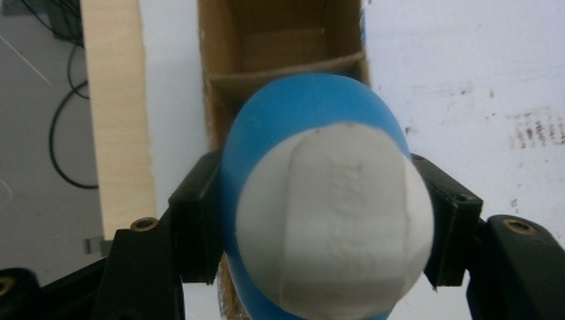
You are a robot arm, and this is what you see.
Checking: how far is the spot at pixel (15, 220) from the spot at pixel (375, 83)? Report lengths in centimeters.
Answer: roughly 124 cm
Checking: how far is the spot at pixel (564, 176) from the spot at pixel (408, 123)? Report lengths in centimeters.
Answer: roughly 18 cm
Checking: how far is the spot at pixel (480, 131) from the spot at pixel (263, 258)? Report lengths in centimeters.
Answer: roughly 35 cm
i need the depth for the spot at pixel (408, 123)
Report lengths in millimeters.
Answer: The camera is 325 mm from the spot at pixel (408, 123).
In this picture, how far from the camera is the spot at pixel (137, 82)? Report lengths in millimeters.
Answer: The spot at pixel (137, 82) sits about 345 mm away.
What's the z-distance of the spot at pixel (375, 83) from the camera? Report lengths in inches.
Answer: Its depth is about 13 in.
